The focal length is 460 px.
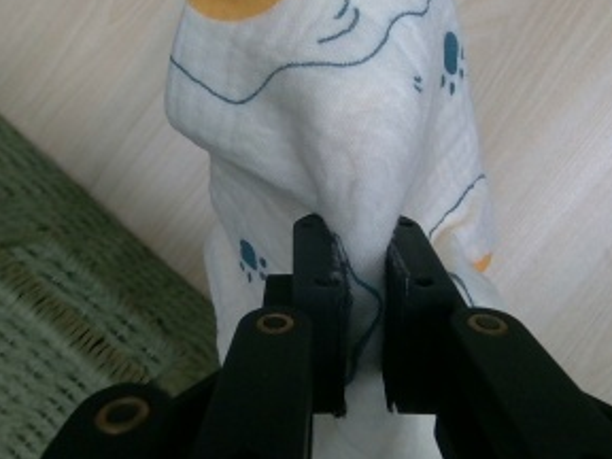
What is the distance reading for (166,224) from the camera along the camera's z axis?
276 mm

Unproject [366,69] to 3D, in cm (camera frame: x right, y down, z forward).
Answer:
(1.1, -3.0, 8.5)

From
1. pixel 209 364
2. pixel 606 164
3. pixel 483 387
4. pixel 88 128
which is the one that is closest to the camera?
pixel 483 387

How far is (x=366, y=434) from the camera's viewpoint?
9.4 cm

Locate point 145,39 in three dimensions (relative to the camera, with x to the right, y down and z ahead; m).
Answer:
(-0.095, -0.112, 0.270)

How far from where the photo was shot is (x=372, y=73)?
85 mm

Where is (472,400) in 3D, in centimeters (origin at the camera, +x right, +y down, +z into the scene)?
(2.2, 2.3, 6.2)

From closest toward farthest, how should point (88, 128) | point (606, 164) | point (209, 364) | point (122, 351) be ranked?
point (122, 351) → point (209, 364) → point (606, 164) → point (88, 128)

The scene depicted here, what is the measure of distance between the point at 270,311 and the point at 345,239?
0.03 metres

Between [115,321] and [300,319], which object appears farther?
[115,321]

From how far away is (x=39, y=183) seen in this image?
0.24 metres

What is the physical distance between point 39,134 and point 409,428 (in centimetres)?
27.8

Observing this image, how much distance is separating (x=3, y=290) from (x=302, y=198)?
121 millimetres

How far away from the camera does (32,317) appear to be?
160mm

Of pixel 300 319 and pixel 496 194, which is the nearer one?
pixel 300 319

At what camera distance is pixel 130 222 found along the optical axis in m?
0.28

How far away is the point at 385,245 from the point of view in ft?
0.31

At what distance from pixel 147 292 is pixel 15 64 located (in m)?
0.17

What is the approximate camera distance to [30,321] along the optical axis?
0.16m

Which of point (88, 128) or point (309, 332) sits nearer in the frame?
point (309, 332)

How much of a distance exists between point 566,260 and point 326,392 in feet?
0.76

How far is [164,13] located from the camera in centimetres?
26.8

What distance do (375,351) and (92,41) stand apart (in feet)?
0.87
